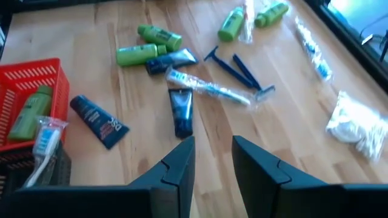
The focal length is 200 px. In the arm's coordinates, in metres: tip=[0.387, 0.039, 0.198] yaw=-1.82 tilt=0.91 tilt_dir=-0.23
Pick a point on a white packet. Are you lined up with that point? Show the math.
White packet: pixel (358, 126)
Going straight down, the gripper lands at: (209, 194)
Error right in the picture ≈ 0.246 m
Error up in the picture ≈ 0.099 m
Picture right, in the arm's axes = (cos(yaw), sin(yaw)) = (cos(-1.82), sin(-1.82)) = (-0.247, -0.969)
Picture up, in the arm's axes = (-sin(yaw), cos(yaw)) = (0.969, -0.247)
Move = error right · picture right + error up · picture up = 0.246 · (-0.247, -0.969) + 0.099 · (0.969, -0.247) = (0.035, -0.263) m
Target = tip + move = (0.387, 0.039) + (0.035, -0.263) = (0.422, -0.224) m
Length of the move = √(0.035² + (-0.263)²) = 0.265 m
Lined up (within 0.02 m)? 0.265 ≥ 0.02, so no
